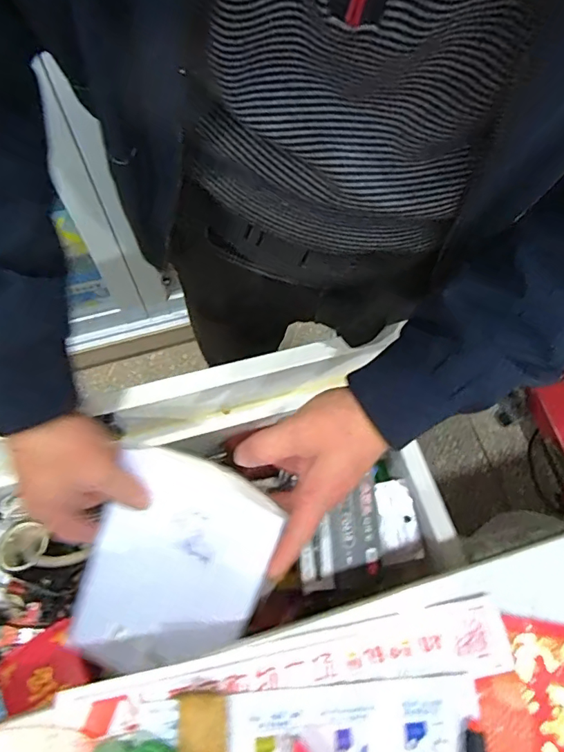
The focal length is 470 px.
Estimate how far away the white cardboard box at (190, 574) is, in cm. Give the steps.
Opposite edges: (188, 454), (117, 674)
True size ~ 18.9 cm
Size in pixels = sqrt((188 - 117)**2 + (674 - 454)**2) = 231 px
Distance from the camera = focal length * true size / size in pixels = 470 * 18.9 / 231 = 38.5 cm
